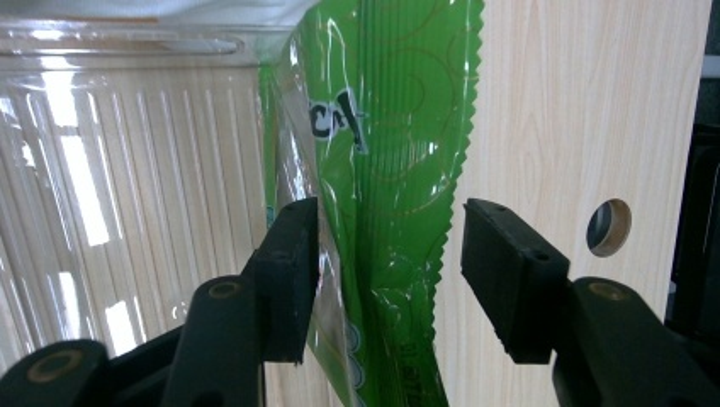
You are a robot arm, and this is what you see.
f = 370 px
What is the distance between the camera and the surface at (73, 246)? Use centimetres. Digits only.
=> 18.1
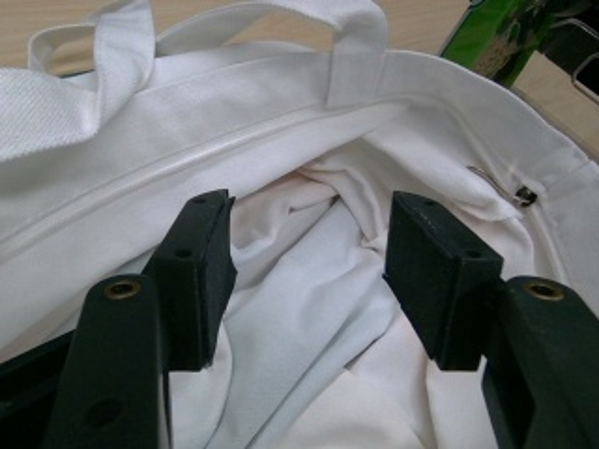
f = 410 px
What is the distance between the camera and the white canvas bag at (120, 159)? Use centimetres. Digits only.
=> 14.4
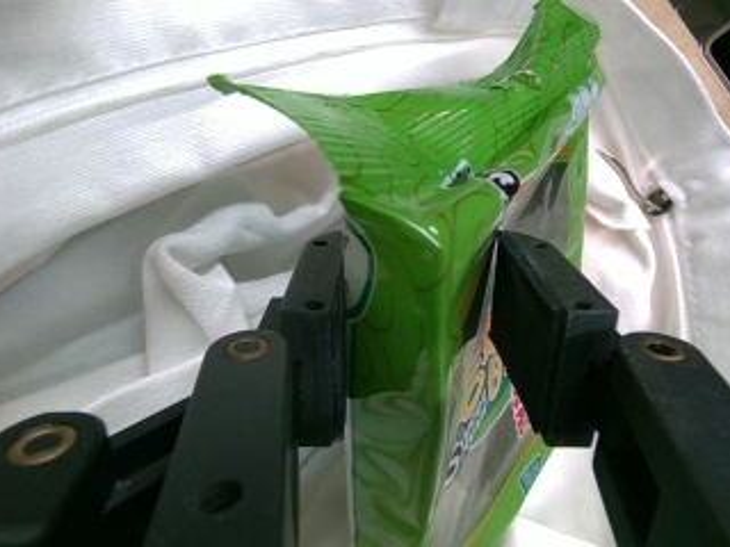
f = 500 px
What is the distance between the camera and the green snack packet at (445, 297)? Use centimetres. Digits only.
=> 8.1
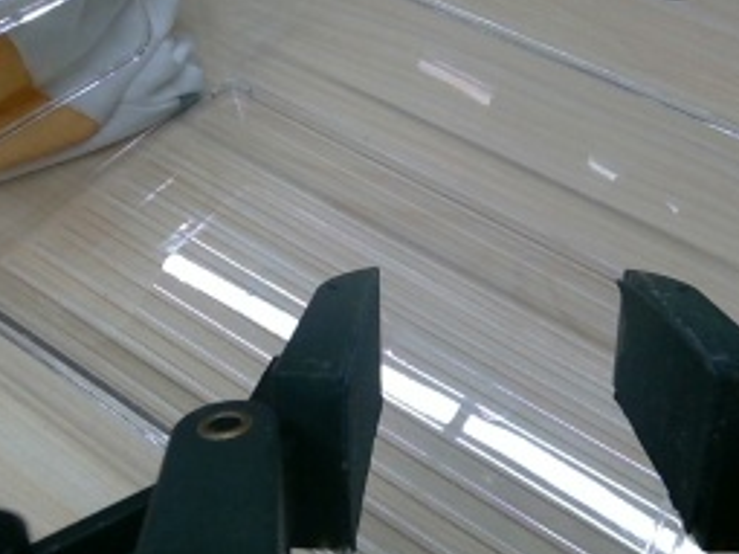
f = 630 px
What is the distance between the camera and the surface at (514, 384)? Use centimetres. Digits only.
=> 20.8
